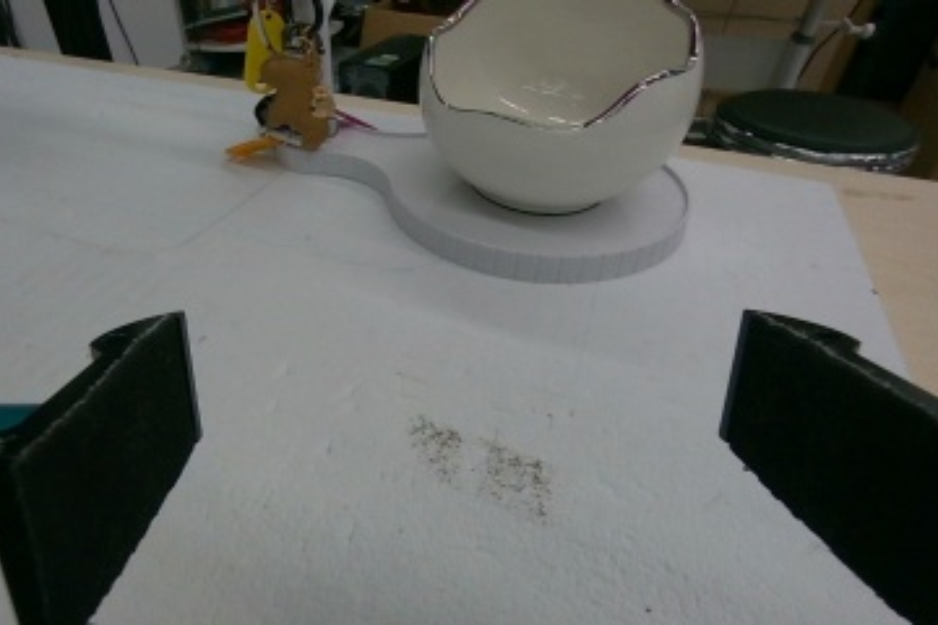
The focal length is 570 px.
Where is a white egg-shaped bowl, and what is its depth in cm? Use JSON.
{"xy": [561, 79], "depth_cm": 32.2}
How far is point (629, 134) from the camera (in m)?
0.240
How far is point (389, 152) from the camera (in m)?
0.351
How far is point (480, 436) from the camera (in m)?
0.198
